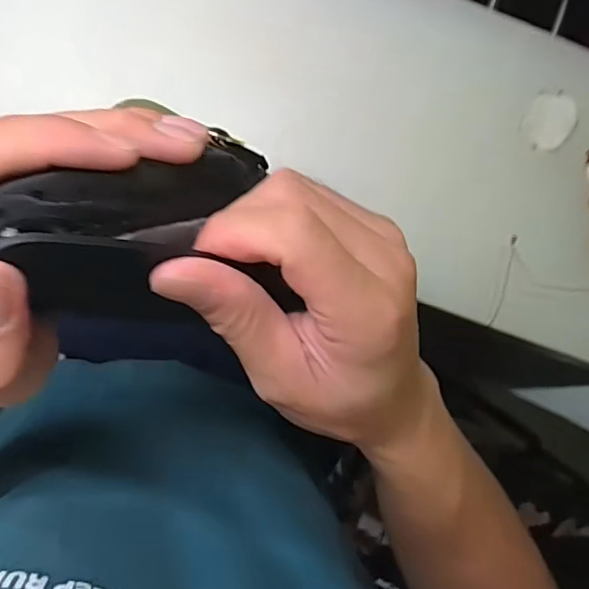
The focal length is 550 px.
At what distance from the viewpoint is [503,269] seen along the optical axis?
0.41 m

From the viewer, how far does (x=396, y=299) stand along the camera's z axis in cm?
20.0

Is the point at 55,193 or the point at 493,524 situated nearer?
the point at 55,193

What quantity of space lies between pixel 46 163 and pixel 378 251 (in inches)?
4.62

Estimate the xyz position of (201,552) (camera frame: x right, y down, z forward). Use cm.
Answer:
(-4.8, 13.0, 29.8)

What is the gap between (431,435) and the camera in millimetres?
274

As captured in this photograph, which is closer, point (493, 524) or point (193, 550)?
point (193, 550)

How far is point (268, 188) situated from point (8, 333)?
96 millimetres

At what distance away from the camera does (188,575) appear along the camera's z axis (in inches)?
11.11

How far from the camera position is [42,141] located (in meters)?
0.16

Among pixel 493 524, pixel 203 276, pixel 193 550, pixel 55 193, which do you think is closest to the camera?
pixel 55 193

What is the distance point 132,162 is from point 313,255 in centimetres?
6.8

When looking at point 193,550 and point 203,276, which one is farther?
point 193,550

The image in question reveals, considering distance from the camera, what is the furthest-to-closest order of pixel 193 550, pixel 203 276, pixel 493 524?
pixel 493 524, pixel 193 550, pixel 203 276

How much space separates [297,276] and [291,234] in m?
0.01

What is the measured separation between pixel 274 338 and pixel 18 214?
9.8 centimetres

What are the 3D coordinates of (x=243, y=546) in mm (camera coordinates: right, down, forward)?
(-27, 131, 306)

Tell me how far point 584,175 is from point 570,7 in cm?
17.7

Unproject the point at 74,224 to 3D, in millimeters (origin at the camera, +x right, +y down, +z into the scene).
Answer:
(-68, -23, 168)

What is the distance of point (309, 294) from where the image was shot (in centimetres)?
18.9

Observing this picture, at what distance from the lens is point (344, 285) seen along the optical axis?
0.600 feet

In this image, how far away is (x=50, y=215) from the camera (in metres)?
0.16

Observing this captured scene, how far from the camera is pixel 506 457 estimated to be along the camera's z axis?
933 millimetres
